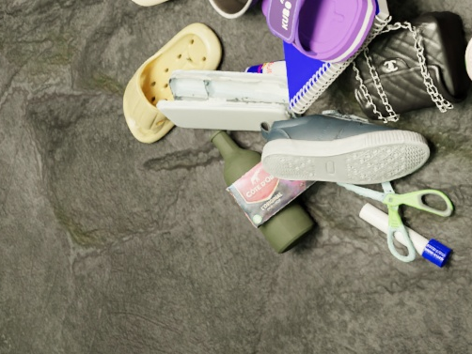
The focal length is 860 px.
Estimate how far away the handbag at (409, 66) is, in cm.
109.7
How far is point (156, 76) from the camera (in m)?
1.340
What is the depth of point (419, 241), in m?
1.176
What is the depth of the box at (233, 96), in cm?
128.6
